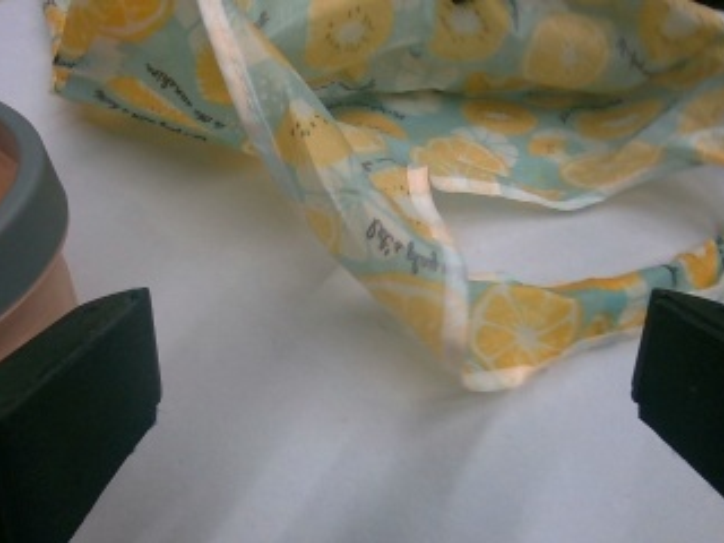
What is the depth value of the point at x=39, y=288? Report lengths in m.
~0.104 m.
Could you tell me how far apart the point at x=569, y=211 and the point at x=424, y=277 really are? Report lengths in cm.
~14.1 cm.
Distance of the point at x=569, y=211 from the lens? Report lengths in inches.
~10.4 in.
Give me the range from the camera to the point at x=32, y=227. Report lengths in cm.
~9.2 cm.
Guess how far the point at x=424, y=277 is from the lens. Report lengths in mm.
~163 mm.
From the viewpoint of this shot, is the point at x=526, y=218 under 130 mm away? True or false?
False.
